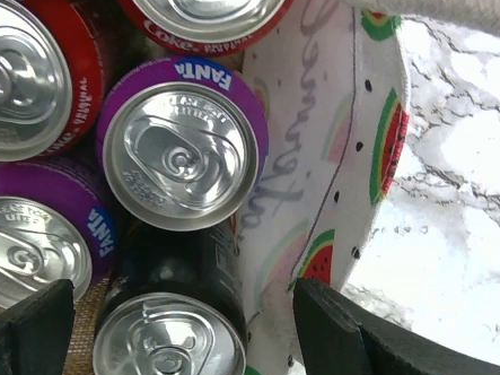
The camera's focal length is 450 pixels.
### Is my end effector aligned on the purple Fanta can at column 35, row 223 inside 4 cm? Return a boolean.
false

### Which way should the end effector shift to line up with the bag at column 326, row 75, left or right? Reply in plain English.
It's right for the bag at column 326, row 75.

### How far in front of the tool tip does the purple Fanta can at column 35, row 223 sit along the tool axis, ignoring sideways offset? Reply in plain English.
Estimated 2.4 cm.

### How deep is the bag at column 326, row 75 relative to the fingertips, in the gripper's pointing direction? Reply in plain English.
Around 5.4 cm forward.

